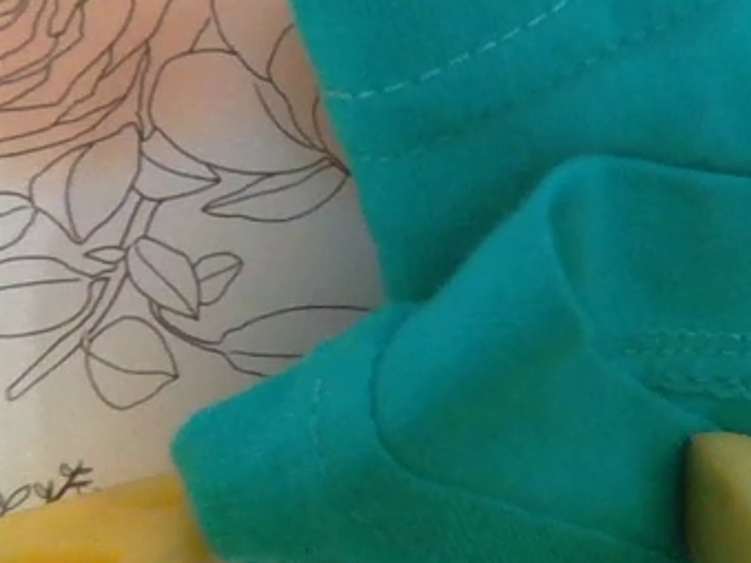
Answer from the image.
the cloth near (x=745, y=129) forward offset from the jaw tips along the gripper's axis: 0.006 m
in-plane offset from the tool axis to the cloth near (x=745, y=129): Right 0.026 m, up 0.038 m
